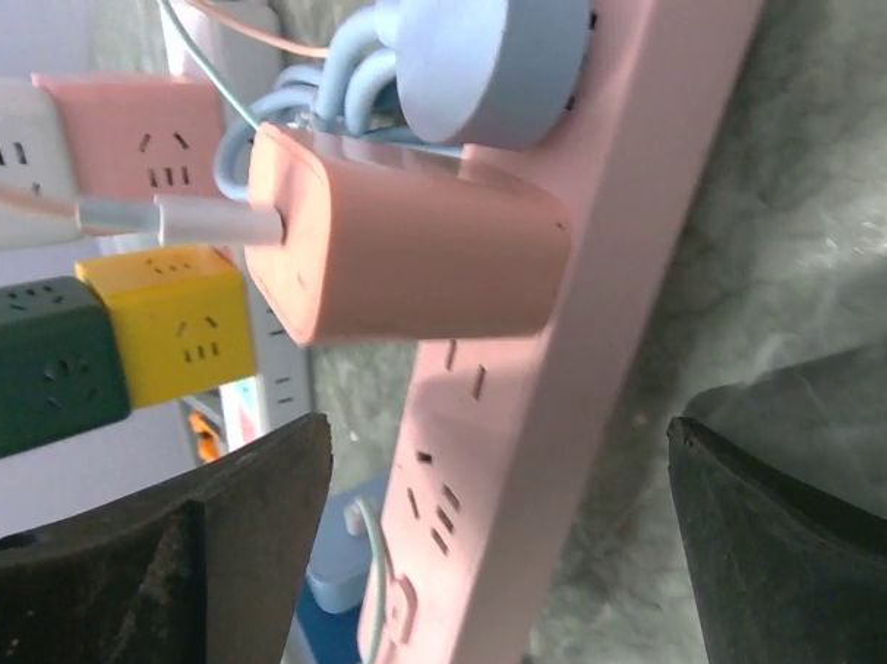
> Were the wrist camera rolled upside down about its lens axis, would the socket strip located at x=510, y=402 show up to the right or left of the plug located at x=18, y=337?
left
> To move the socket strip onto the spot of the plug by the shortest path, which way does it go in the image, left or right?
left
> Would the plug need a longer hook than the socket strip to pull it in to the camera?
yes
